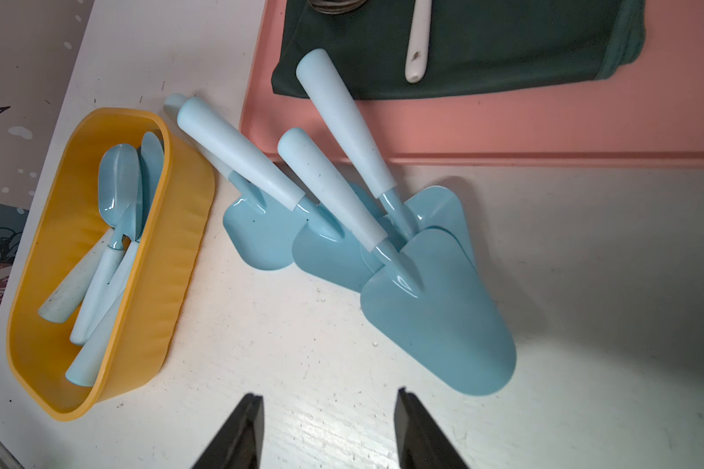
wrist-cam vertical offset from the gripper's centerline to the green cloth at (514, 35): 11.5 cm up
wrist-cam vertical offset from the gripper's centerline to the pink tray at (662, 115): 7.3 cm up
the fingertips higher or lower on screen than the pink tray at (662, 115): lower
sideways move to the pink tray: 18.5 cm to the right
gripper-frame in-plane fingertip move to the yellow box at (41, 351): 27.9 cm to the left / 13.0 cm down
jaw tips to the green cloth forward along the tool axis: 17.1 cm
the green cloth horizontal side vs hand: right
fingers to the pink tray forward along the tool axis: 11.3 cm
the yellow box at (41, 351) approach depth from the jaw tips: 14.5 cm
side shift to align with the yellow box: 27.9 cm to the left
